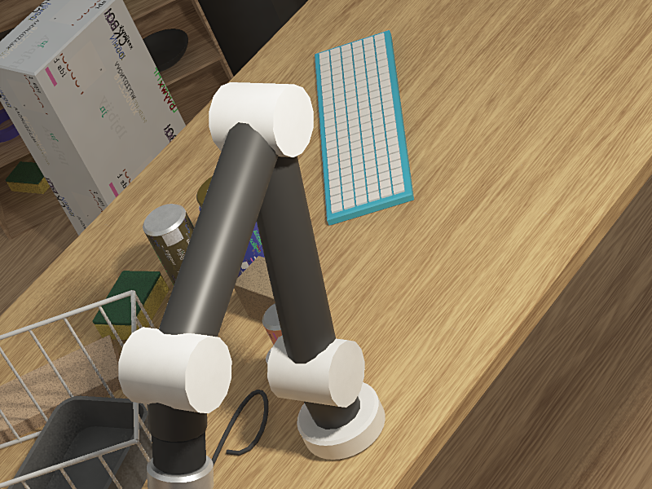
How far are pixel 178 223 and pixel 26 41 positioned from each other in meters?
1.31

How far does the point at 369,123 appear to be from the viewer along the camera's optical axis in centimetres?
266.2

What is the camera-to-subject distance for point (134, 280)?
2.54 metres

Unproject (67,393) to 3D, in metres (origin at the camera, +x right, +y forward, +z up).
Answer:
(-0.360, 2.426, -0.207)

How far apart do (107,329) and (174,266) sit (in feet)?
0.43

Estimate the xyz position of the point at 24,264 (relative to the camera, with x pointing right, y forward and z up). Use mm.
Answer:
(-727, 4212, -48)

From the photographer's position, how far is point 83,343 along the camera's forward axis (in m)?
2.53

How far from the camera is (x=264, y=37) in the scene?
4241 mm

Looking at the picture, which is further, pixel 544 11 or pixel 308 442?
pixel 544 11

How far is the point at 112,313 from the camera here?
8.199 ft

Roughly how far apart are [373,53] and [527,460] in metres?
0.87

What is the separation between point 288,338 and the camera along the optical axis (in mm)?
2112

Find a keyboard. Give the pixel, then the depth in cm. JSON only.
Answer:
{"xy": [362, 129], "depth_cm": 265.8}

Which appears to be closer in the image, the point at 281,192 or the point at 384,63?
the point at 281,192

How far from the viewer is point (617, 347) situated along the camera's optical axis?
10.970 ft

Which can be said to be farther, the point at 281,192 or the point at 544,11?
the point at 544,11

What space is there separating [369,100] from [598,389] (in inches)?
34.51

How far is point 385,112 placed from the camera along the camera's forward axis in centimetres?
267.0
